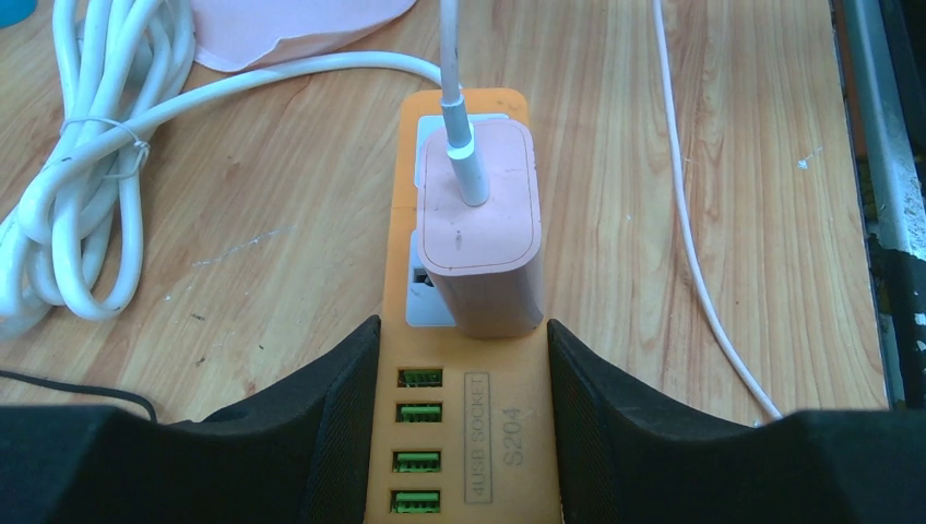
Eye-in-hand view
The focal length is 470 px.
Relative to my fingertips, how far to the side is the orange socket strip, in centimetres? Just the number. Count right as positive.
0.7
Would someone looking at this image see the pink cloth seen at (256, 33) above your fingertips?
yes
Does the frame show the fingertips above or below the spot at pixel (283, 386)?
above
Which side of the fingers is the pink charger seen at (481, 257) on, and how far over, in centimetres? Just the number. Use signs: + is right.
0.3
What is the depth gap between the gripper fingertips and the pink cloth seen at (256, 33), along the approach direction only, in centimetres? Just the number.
17.1
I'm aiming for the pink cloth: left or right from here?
left
